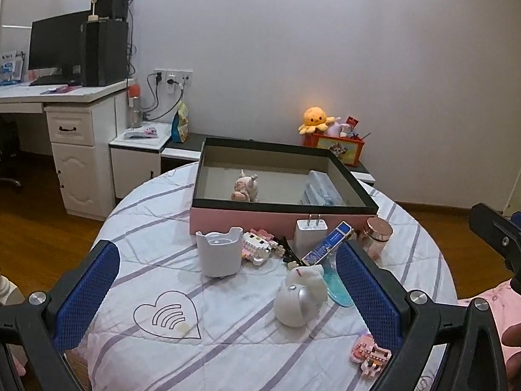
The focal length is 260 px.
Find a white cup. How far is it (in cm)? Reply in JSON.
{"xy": [219, 252], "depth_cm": 27.6}
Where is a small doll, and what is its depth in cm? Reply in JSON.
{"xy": [247, 186], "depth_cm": 40.8}
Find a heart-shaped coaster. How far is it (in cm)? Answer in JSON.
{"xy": [168, 318], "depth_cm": 22.6}
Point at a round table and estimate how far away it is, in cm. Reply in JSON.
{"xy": [232, 375], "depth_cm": 17.5}
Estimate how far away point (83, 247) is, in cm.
117.6
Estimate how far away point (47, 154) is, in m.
1.84
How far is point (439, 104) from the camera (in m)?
1.38
